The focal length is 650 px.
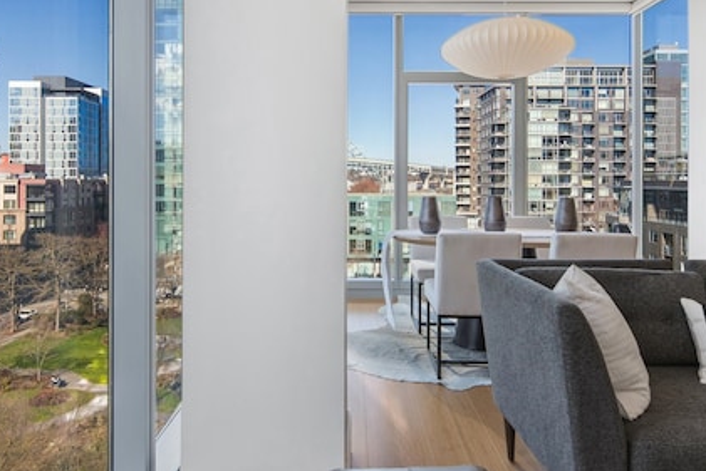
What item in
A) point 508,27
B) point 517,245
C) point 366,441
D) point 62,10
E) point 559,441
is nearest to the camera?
point 62,10

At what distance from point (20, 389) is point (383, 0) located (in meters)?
5.54

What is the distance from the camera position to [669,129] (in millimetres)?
5588

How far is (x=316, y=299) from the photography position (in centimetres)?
194

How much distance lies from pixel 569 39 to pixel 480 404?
2853 millimetres

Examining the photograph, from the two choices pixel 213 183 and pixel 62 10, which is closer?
pixel 62 10

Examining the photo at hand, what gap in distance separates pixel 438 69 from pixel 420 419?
4217 mm

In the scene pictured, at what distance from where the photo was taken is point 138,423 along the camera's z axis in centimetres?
192

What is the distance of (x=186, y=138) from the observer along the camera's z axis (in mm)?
1924

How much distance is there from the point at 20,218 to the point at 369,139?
5.30 metres

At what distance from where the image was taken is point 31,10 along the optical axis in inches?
50.5

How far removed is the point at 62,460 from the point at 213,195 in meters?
0.81

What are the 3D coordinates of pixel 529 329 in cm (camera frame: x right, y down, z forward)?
(55, 29, 203)

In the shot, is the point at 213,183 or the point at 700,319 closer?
the point at 213,183

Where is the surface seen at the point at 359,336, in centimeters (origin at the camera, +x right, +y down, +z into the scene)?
(5, 76, 489)

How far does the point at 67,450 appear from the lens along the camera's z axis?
159cm

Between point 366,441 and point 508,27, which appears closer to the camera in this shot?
point 366,441

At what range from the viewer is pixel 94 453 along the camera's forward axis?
1810 mm

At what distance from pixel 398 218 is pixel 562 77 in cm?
214

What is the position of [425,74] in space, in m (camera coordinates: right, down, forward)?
(0.71, -1.59, 6.44)

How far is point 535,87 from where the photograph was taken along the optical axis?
6.50 m

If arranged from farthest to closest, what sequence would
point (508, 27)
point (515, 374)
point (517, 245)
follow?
point (508, 27) → point (517, 245) → point (515, 374)

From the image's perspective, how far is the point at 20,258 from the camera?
1319 millimetres
